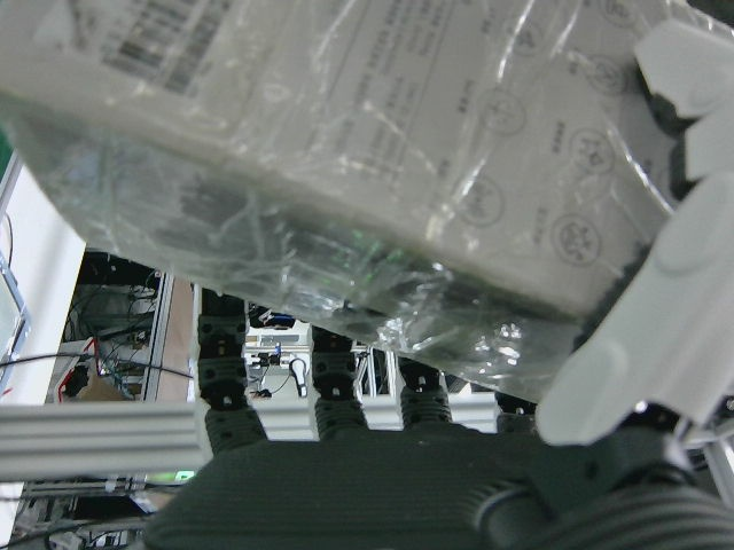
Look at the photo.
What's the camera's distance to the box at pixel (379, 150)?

0.105 m

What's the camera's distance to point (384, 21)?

0.112 m

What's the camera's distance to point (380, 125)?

0.106 m

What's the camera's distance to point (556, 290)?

0.105 m

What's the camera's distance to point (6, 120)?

0.104 m

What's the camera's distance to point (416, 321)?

0.134 m

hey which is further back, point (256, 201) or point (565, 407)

point (256, 201)

